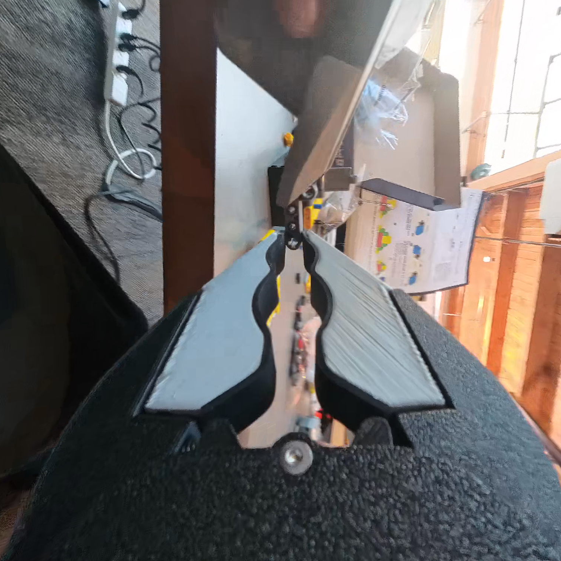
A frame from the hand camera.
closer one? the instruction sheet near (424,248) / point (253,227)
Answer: Point (253,227) is closer.
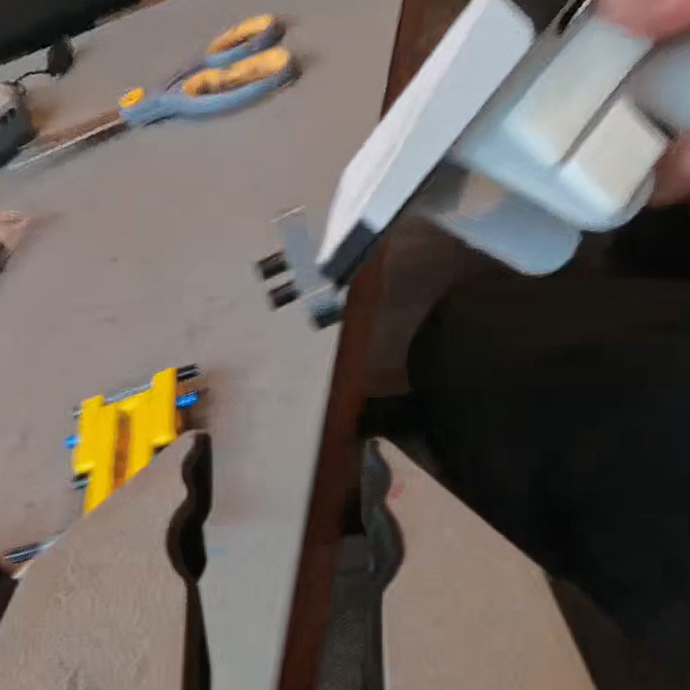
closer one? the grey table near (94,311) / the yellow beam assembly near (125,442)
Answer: The yellow beam assembly is closer.
